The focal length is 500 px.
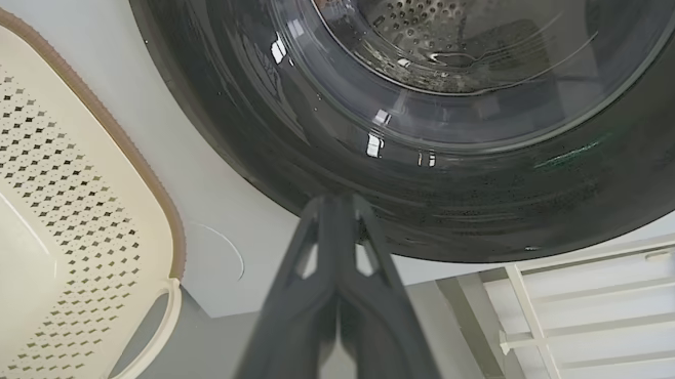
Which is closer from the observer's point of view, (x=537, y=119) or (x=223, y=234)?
(x=537, y=119)

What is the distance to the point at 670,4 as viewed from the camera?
300 millimetres

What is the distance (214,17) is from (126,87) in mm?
139

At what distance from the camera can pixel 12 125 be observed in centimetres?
43.1

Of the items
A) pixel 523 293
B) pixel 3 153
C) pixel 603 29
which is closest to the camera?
pixel 603 29

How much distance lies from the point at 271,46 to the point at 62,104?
19.1 cm

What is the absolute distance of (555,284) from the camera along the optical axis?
1520mm

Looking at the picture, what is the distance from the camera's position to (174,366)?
0.60 m

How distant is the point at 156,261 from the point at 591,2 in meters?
0.41

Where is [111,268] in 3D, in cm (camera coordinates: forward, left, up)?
(48.0, 21.0, -7.2)

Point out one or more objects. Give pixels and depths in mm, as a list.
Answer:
- white railing (649, 339): 1479 mm

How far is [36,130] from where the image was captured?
1.432 feet

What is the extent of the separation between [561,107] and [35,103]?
425mm

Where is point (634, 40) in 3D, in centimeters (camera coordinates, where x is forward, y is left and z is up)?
(32.4, -20.2, 10.1)

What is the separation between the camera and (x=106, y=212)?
0.48m

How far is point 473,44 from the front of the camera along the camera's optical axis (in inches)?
14.70

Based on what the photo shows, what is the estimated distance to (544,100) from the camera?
37.5 cm

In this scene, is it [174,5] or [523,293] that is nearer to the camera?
[174,5]
